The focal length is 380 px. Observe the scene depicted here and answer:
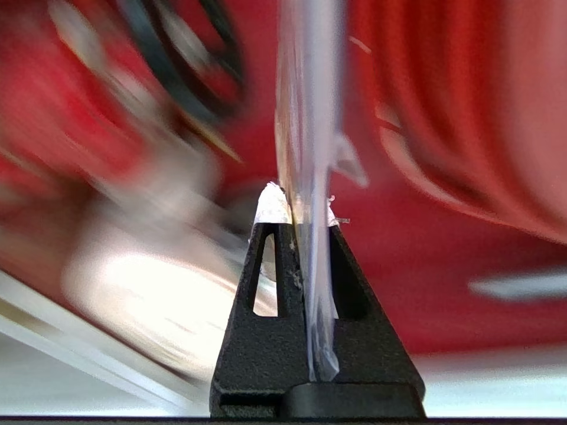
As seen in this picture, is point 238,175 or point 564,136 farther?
point 238,175

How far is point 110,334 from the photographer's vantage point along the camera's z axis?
43.6 centimetres

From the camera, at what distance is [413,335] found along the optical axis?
0.505 metres

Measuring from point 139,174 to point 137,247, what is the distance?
0.320 ft

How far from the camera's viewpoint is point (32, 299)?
1.180ft

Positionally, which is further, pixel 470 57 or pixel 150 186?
pixel 150 186

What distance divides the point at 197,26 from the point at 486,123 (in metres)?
0.179

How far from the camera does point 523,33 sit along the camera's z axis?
17.8cm

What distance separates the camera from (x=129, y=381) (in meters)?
0.473

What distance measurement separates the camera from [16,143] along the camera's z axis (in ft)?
0.831

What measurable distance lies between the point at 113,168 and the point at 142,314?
0.678 ft

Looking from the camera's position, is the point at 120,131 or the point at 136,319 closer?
the point at 120,131

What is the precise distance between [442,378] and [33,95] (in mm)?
450

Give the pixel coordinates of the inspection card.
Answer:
(308, 117)

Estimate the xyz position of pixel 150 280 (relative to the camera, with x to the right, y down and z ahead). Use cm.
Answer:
(-12.8, 6.6, 36.7)

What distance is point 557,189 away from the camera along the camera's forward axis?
0.231m

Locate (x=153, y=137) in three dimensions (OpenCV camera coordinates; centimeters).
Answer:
(-9.4, -5.4, 27.6)

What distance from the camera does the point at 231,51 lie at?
27.1 centimetres
